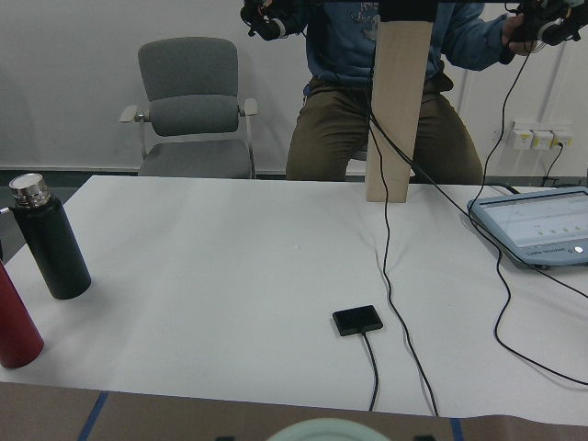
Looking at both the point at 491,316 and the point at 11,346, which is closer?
the point at 11,346

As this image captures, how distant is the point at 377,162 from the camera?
96.8 centimetres

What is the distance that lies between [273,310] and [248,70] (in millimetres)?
1686

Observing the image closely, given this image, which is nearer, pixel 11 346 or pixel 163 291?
pixel 11 346

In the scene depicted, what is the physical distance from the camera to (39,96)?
89.98 inches

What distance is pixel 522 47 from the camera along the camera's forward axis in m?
1.01

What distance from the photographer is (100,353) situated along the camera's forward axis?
2.202 feet

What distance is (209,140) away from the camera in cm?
219.1

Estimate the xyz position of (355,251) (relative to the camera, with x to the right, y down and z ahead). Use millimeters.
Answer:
(125, 59, 872)

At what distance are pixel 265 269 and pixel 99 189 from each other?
539 mm

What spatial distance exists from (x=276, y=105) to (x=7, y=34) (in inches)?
54.00

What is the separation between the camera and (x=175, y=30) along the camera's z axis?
2.05 meters

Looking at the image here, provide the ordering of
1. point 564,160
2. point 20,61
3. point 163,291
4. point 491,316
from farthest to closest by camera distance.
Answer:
point 564,160
point 20,61
point 163,291
point 491,316

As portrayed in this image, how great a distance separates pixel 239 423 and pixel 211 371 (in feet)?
0.61

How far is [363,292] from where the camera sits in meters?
0.78

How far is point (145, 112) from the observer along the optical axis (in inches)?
80.32

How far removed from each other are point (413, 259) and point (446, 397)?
0.30m

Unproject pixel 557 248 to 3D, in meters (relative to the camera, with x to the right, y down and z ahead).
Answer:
(0.507, 0.051, 0.819)

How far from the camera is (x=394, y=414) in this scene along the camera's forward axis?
1.534 feet

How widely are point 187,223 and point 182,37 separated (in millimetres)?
1462

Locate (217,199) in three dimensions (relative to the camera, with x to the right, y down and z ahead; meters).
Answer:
(-0.187, -0.055, 1.041)

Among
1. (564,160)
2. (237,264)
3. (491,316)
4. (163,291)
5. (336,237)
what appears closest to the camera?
(491,316)

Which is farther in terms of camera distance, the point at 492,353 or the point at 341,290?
the point at 341,290
